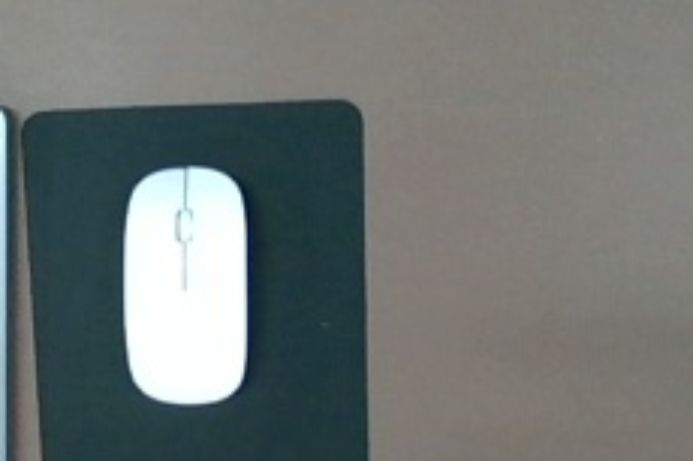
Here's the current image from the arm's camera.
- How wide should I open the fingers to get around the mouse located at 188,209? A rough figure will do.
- 6 cm
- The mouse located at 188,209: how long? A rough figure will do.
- 11 cm
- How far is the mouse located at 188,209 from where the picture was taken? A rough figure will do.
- 55 cm
